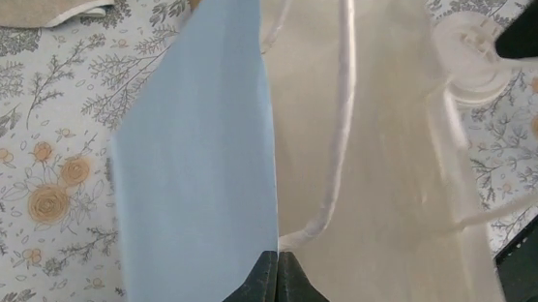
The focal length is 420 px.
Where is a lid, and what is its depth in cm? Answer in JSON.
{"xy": [464, 32], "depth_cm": 37.1}
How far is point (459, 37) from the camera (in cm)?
36.9
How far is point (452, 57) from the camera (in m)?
0.364
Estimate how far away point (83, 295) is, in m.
0.396
